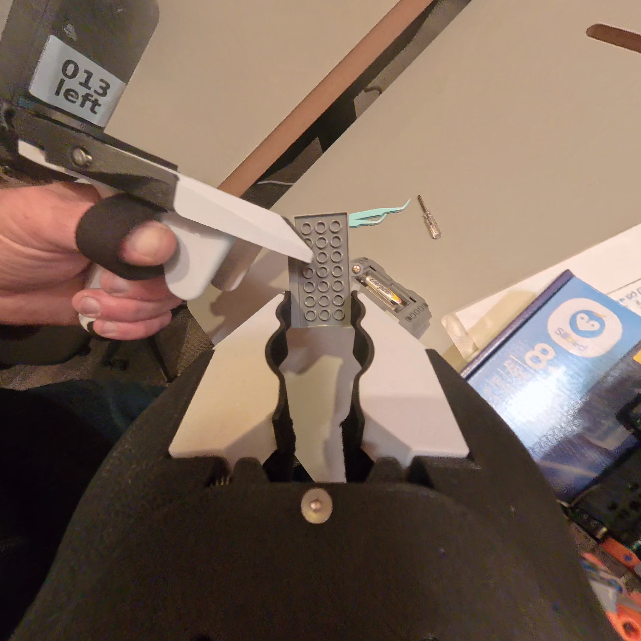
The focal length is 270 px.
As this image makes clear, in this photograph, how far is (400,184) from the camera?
338mm

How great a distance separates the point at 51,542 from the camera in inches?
7.29

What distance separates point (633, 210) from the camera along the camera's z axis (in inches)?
10.36

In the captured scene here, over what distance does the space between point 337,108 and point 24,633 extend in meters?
0.501

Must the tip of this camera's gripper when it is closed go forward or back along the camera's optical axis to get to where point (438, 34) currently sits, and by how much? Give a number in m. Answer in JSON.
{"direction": "forward", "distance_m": 0.225}

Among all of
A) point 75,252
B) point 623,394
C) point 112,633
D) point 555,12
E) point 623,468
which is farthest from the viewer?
point 555,12

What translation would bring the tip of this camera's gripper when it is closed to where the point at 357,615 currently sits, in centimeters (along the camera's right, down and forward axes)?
(0.5, 5.7, -11.4)

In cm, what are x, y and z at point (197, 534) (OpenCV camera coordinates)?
(-2.1, 3.6, 4.5)

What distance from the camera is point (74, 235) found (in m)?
0.123

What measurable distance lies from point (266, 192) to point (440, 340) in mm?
323

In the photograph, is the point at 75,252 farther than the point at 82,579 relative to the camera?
Yes

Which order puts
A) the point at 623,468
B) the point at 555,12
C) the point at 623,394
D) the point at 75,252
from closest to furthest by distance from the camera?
the point at 75,252
the point at 623,468
the point at 623,394
the point at 555,12

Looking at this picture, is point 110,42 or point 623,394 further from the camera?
point 623,394

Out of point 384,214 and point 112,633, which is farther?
point 384,214

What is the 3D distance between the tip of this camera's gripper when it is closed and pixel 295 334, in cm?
18.5

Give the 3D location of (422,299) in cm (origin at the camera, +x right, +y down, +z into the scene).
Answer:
(10.3, -2.1, 27.3)

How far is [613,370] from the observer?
19.6 cm

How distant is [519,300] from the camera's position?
0.273 metres

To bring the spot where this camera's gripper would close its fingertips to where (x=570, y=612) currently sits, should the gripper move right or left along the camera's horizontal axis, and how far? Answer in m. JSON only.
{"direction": "right", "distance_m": 0.037}

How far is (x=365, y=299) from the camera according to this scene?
12.4 centimetres

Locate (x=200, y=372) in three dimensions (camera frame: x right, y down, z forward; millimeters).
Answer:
(-37, 16, 83)

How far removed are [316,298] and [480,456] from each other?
107 mm

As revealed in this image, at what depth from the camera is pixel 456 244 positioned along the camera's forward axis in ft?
0.995

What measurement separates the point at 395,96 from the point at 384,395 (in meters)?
0.446

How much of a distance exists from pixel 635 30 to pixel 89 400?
2.445 feet

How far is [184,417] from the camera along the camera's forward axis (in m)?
0.069

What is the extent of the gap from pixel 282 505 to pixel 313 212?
1.188 ft
